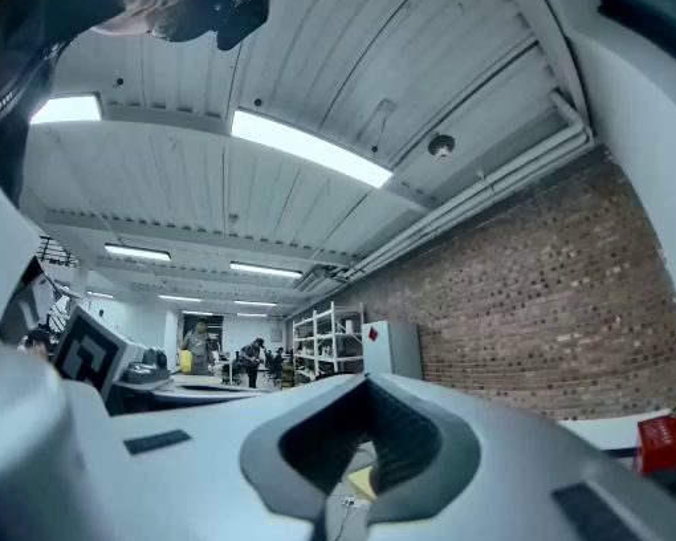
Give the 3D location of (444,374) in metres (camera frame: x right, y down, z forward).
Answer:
(1.186, 1.203, 1.912)

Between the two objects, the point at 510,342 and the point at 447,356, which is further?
the point at 447,356

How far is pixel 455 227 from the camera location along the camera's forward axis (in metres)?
2.06

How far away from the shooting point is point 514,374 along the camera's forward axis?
1235mm

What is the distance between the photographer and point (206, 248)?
2.81 metres

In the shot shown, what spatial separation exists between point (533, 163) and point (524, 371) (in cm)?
180.0

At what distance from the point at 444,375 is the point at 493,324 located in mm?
849

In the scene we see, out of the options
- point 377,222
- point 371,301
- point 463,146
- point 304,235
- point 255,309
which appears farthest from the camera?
point 255,309

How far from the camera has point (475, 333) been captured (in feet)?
5.52

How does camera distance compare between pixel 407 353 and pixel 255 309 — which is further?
pixel 255 309

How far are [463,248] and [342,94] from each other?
1875 mm

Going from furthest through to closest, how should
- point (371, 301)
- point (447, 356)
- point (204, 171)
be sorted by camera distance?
point (371, 301) > point (447, 356) > point (204, 171)

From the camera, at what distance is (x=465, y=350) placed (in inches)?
68.47

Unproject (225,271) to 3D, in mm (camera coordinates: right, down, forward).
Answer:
(-2401, 9, 4098)

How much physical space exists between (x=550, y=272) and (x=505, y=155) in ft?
4.01

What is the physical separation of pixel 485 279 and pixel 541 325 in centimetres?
69.5

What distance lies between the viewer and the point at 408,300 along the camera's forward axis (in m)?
2.61

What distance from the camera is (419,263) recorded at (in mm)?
2513

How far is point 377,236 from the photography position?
2.99 metres

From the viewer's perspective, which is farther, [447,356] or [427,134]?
[447,356]

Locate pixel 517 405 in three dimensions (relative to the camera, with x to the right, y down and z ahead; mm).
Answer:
(1550, 1224, 1131)

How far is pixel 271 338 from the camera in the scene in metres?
5.44

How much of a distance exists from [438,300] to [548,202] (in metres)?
1.56
